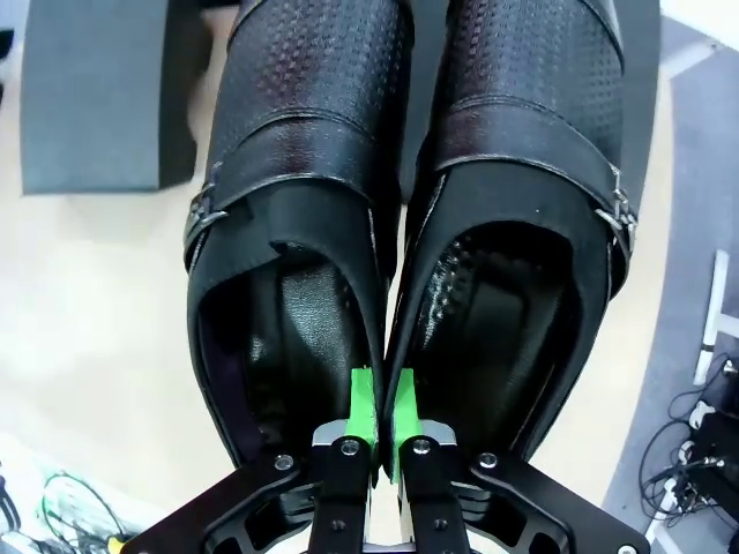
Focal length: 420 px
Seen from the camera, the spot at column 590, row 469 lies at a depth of 38 centimeters.
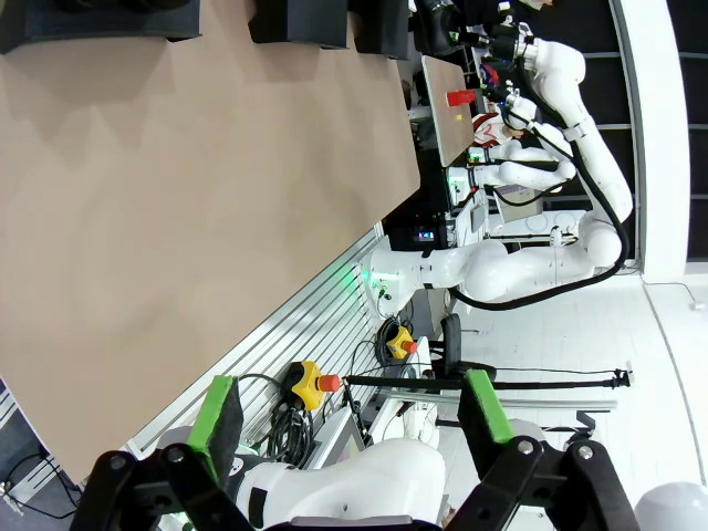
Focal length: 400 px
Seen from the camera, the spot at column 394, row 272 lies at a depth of 114 centimeters.
